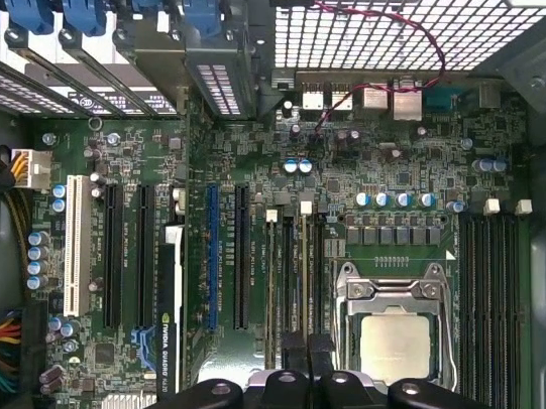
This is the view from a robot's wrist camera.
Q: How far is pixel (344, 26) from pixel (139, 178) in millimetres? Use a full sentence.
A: The actual distance between pixel (344, 26) and pixel (139, 178) is close to 158 mm.
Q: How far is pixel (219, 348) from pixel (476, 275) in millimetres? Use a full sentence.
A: The actual distance between pixel (219, 348) and pixel (476, 275) is close to 171 mm.
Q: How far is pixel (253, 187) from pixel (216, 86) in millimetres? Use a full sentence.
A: The actual distance between pixel (253, 187) and pixel (216, 86) is close to 83 mm.
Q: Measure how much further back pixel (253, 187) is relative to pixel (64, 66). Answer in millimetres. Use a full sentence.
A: Pixel (253, 187) sits deeper in the scene than pixel (64, 66), by 86 mm.
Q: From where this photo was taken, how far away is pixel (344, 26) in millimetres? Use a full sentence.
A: The camera depth at pixel (344, 26) is 170 mm.
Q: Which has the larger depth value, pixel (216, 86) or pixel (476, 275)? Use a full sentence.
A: Of the pair pixel (216, 86) and pixel (476, 275), the one farther out is pixel (476, 275).
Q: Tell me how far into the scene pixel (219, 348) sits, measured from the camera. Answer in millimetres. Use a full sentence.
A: Pixel (219, 348) lies at roughly 254 mm from the camera.
